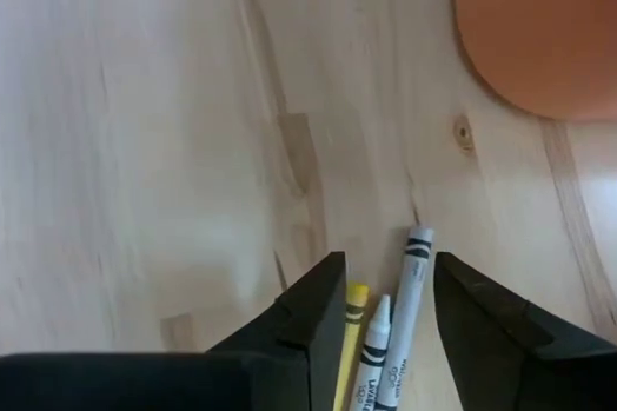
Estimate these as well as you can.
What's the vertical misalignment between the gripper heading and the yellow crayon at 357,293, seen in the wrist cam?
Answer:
down 2.0 cm
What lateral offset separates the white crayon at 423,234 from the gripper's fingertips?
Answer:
right 1.2 cm
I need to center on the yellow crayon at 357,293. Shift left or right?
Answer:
left
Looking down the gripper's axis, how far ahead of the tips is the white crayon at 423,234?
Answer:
about 3.6 cm
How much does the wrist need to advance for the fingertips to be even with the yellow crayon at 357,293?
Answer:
about 2.2 cm
